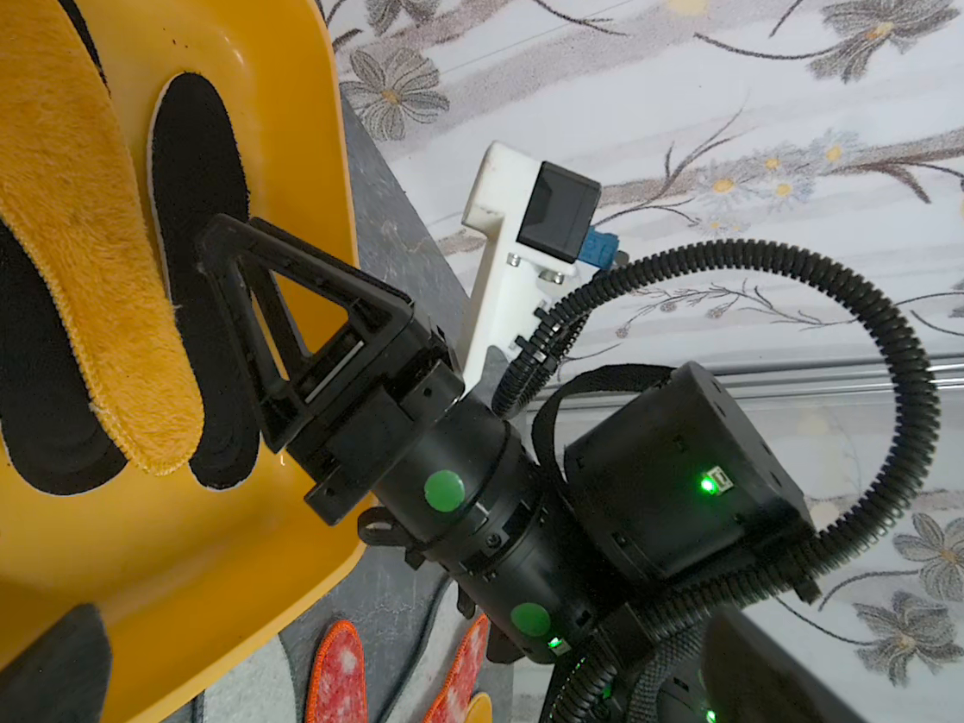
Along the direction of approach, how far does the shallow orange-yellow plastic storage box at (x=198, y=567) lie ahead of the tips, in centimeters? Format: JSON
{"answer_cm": 16.5}
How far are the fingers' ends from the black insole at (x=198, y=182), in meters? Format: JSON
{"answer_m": 0.304}
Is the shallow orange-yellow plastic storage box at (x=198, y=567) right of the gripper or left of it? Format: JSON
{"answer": "left"}
